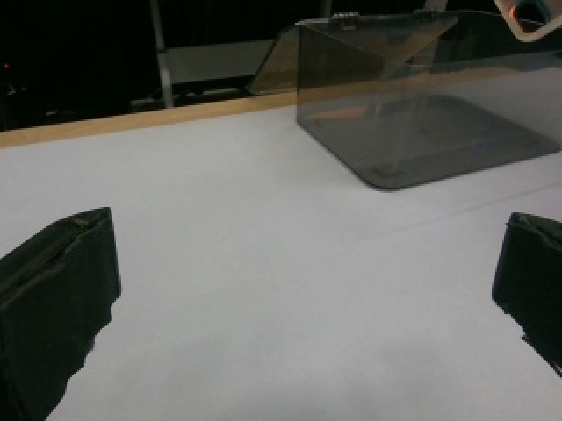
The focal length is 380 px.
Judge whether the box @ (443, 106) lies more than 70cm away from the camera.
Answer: No
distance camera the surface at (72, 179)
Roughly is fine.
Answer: ~31cm
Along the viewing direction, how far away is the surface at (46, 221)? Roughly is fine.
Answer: ~27cm
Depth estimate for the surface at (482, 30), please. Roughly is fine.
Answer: ~42cm
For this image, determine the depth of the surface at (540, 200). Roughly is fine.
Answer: ~30cm
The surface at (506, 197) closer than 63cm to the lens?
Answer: Yes
